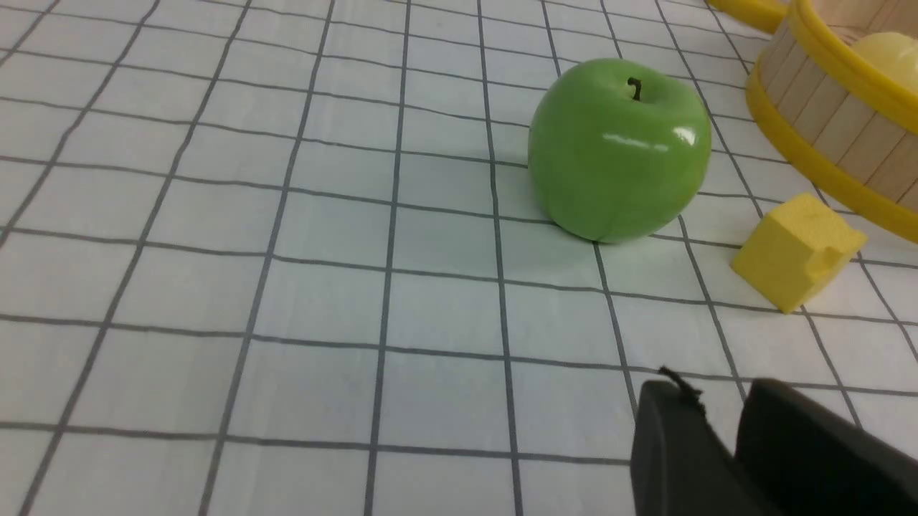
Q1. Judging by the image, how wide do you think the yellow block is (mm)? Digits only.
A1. 48

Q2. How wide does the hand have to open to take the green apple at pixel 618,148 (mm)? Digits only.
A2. 77

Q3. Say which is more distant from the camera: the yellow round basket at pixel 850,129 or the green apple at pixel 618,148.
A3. yellow round basket

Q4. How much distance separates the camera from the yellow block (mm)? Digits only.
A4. 280

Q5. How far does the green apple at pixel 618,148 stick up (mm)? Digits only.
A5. 69

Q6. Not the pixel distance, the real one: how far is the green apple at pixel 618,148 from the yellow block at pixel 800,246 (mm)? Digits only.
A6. 93

